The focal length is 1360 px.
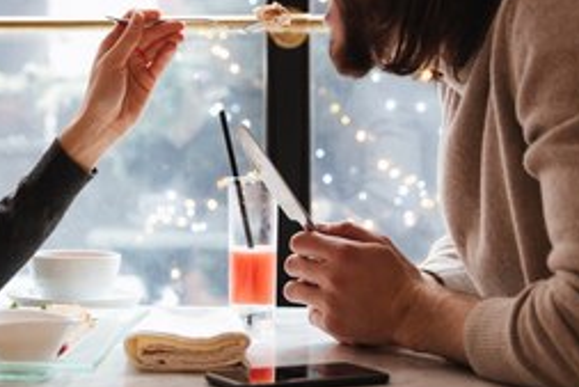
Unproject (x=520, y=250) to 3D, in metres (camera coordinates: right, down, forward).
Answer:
(0.22, 0.05, 1.32)

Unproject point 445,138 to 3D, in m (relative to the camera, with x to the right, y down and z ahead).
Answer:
(0.17, -0.06, 1.47)

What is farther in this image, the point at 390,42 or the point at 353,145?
the point at 353,145

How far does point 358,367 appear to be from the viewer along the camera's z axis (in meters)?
1.27

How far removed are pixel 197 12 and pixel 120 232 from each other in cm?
48

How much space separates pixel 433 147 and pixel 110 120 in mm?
1098

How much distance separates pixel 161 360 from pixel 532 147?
390 mm

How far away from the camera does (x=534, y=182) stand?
131 centimetres

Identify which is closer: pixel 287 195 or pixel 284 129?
pixel 287 195

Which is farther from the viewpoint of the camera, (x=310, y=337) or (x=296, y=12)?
(x=296, y=12)

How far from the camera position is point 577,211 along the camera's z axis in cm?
114

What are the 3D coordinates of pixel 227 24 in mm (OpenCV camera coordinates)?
(-110, -303, 2420)

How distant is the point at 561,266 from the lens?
1156mm

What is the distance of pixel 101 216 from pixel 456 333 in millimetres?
1589

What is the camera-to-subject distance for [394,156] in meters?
2.74

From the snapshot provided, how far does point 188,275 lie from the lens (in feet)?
9.10

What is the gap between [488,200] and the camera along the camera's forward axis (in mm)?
1367

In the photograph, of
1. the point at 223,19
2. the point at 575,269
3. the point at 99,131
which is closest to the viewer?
the point at 575,269

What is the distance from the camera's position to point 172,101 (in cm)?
274

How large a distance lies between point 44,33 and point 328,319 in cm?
144

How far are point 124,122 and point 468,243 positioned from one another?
558 millimetres

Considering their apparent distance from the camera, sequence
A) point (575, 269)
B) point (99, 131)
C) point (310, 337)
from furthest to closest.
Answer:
1. point (99, 131)
2. point (310, 337)
3. point (575, 269)

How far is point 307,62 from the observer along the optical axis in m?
2.68
